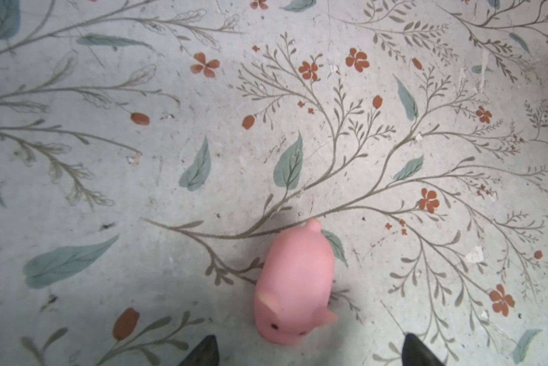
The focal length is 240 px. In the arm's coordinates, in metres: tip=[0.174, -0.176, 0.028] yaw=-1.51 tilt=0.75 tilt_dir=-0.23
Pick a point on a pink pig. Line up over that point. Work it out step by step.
Pink pig: pixel (294, 284)
Going straight down, the gripper lands at: (297, 338)
Gap right in the picture ~ -0.008 m
Gap up in the picture ~ 0.024 m
Picture right, in the arm's axes = (cos(yaw), sin(yaw)) = (cos(-1.51), sin(-1.51)) = (0.061, -0.998)
Picture up, in the arm's axes = (-sin(yaw), cos(yaw)) = (0.998, 0.061)
Move = gap right * picture right + gap up * picture up = -0.008 * (0.061, -0.998) + 0.024 * (0.998, 0.061) = (0.023, 0.009) m
Goal = tip + move = (0.174, -0.176) + (0.023, 0.009) = (0.197, -0.167) m
Distance to move = sqrt(0.023**2 + 0.009**2) = 0.025 m
Already lined up (within 0.02 m)? 0.025 >= 0.02, so no
